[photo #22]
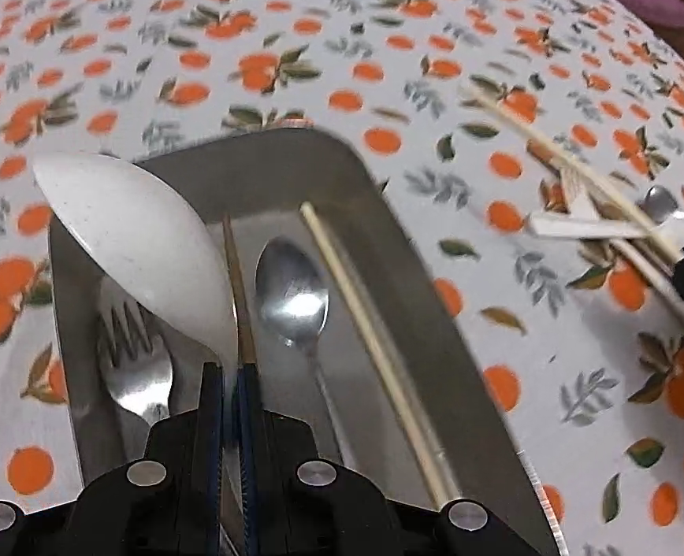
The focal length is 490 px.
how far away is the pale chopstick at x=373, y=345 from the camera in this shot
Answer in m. 0.200m
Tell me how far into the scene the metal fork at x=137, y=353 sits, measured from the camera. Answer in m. 0.173m
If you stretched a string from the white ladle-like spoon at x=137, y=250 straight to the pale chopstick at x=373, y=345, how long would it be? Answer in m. 0.123m
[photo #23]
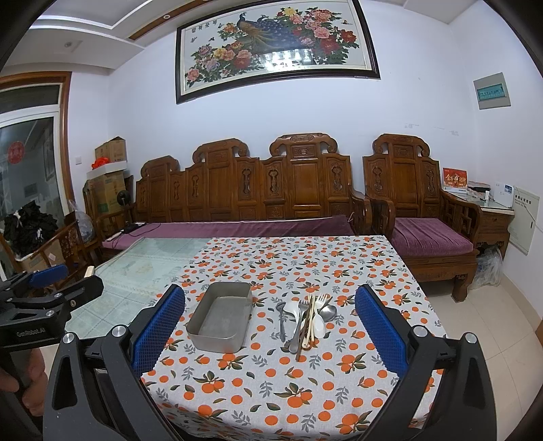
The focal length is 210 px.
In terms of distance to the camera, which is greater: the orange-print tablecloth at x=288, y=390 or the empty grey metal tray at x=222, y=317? The empty grey metal tray
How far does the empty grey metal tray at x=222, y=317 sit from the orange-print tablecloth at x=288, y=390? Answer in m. 0.266m
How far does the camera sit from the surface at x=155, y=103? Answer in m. 1.631m
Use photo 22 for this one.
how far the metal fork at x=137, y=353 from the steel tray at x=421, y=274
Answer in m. 0.110m
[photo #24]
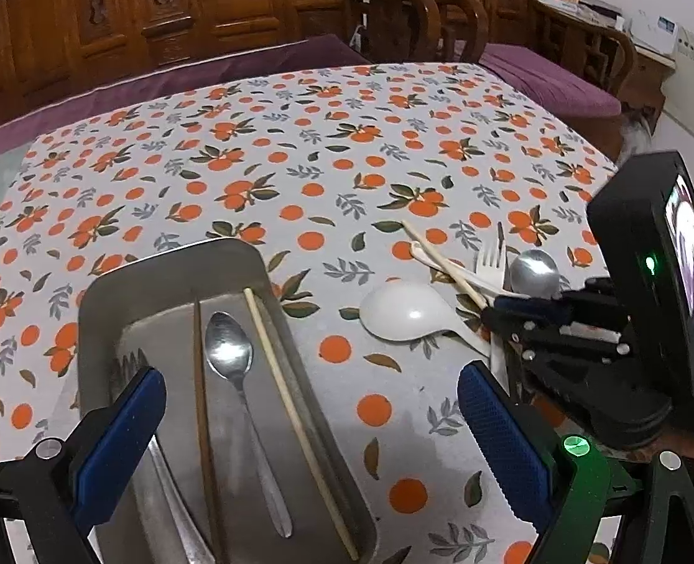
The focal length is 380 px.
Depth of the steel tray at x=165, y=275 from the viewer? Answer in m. 0.235m
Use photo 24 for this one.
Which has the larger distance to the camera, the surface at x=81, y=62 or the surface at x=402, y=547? The surface at x=81, y=62
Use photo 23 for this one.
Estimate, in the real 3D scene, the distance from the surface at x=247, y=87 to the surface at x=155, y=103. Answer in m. 1.022m
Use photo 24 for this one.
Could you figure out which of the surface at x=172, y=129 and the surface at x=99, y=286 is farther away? The surface at x=172, y=129
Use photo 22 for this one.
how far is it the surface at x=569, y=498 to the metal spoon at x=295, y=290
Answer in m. 0.150m
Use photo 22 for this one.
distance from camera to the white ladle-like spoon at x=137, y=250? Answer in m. 0.096m
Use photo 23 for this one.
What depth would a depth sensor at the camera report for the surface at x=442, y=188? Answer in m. 1.256m
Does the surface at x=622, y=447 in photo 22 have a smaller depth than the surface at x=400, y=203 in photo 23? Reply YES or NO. YES
